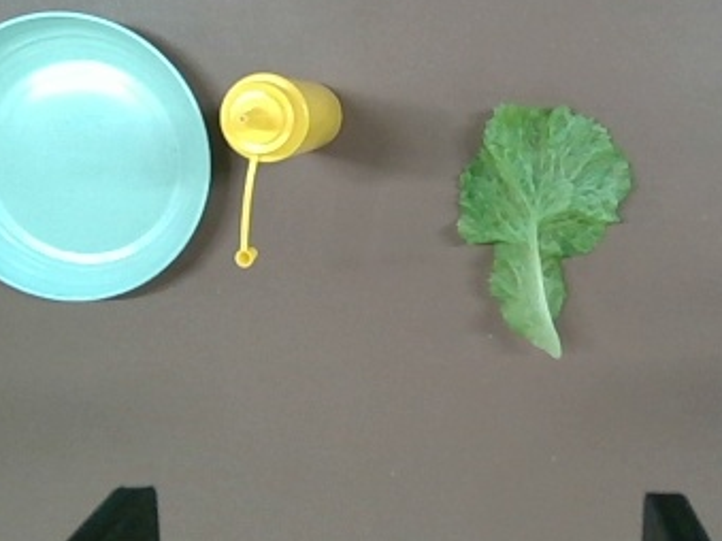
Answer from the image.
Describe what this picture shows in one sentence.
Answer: A turquoise plate, a yellow squeeze bottle with a cap on a strap, and a green lettuce leaf are laid out on a plain brownish-grey surface, with two dark gripper fingers at the bottom edge.
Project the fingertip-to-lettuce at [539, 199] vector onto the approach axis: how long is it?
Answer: 407 mm
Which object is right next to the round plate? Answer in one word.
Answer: Bottle
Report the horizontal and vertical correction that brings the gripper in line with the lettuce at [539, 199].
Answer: 67 mm right, then 22 mm up
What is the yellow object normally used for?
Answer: It is a squeeze bottle, normally used for dispensing sauces such as mustard.
